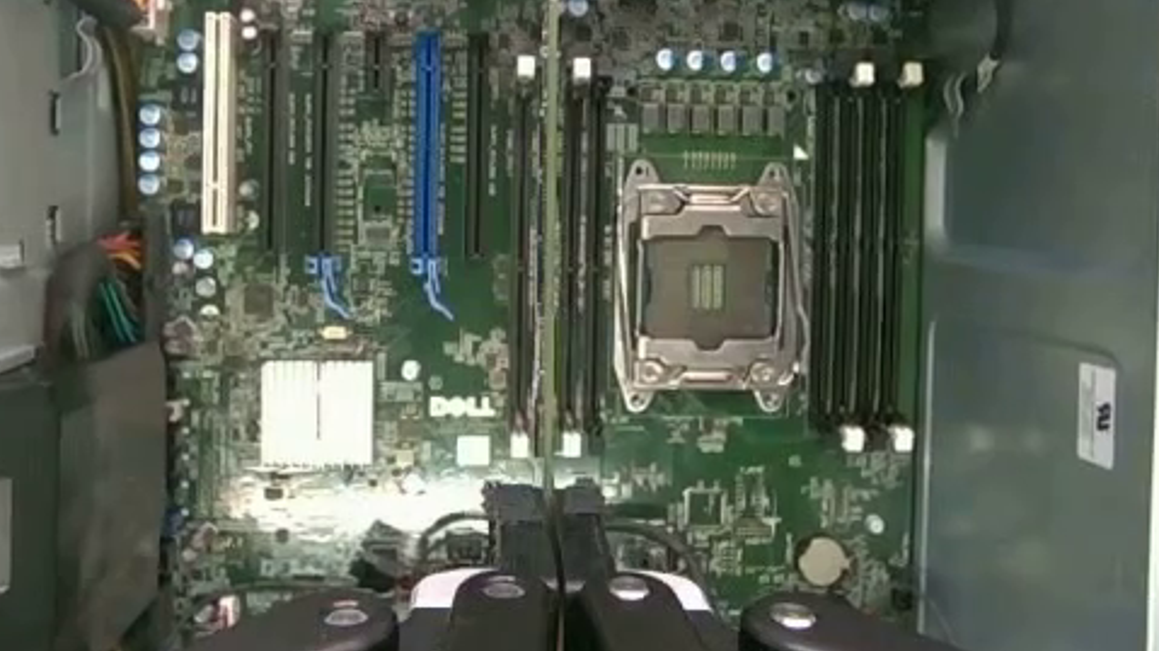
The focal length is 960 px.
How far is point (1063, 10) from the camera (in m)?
0.30
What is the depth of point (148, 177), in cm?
37.2
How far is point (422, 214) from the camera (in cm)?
37.5
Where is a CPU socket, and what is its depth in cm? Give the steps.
Position in the image: (710, 284)
Edges: (710, 185), (710, 388)
Size in the image = 388 − 185 = 203 px
Physical size ≈ 8.3 cm
Depth = focal length × physical size / size in the image = 960 × 8.3 / 203 = 39.3 cm
